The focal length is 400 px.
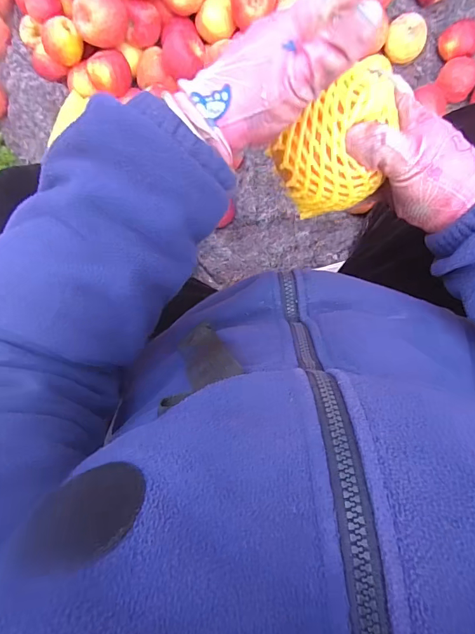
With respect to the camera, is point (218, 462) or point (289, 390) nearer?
point (218, 462)

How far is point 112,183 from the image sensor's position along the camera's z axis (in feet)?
0.71

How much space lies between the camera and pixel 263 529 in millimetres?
141

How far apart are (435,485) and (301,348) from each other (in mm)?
129

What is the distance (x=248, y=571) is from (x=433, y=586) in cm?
6.0

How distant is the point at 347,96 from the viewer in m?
0.26

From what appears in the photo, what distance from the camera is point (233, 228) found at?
2.763 ft

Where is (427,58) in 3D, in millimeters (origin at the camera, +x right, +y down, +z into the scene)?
(373, -508, 780)

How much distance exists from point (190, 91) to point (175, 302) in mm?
244

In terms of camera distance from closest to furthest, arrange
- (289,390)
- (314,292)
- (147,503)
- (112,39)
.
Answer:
(147,503)
(289,390)
(314,292)
(112,39)

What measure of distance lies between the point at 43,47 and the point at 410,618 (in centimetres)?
97.0

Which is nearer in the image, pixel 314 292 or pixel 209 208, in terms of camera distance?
pixel 209 208

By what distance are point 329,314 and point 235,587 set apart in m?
0.22

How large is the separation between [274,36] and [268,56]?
0.01 m

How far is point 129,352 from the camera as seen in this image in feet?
0.88

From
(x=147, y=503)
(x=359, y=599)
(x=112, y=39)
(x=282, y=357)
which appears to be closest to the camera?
(x=359, y=599)

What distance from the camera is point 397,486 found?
0.471 feet

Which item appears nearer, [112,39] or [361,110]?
[361,110]

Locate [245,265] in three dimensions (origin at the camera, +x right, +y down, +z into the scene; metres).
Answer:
(0.017, -0.109, 0.841)

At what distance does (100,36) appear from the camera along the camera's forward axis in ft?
2.32

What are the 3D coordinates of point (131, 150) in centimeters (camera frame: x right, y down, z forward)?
(-5.6, -8.9, 21.3)

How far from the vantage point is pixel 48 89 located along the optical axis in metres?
0.80

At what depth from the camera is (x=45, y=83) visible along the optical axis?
80.1 centimetres
